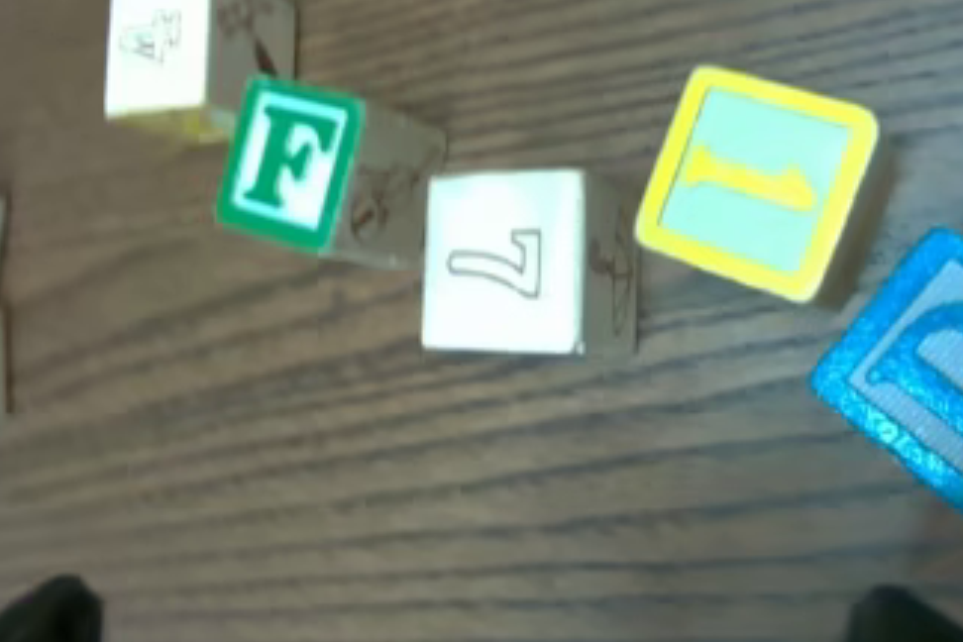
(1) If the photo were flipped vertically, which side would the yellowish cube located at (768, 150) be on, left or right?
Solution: Right.
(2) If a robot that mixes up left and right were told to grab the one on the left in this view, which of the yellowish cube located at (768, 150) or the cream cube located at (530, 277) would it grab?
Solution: The yellowish cube.
